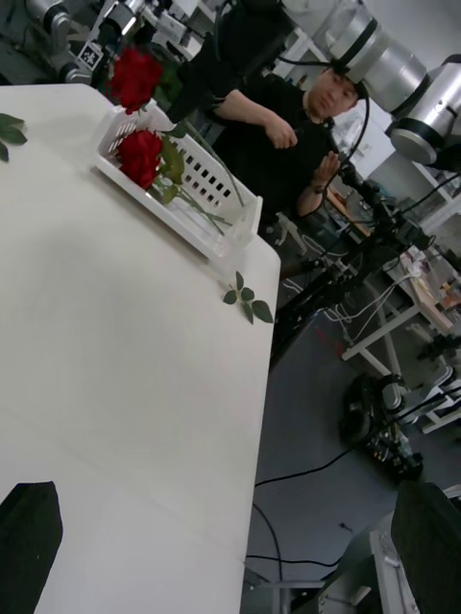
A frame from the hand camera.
Which is farther away in this picture, the spot at (72, 553) or the spot at (379, 341)? The spot at (379, 341)
which one is more distant the spot at (384, 358) or the spot at (435, 324) The spot at (384, 358)
Give me the range from the camera to the spot at (399, 222). A rough figure will do. Approximately 104 cm
Let me know the depth of the spot at (35, 131). A rough figure will do. Approximately 69 cm
Please report the distance between the lens and the spot at (116, 330). A rough figure will do. Approximately 53 cm
The spot at (35, 131) from the spot at (379, 341), distance? A rough figure will do. Approximately 347 cm
What is the true 3D distance from the spot at (399, 222) to the spot at (72, 553)? A rough figure will do. Approximately 104 cm
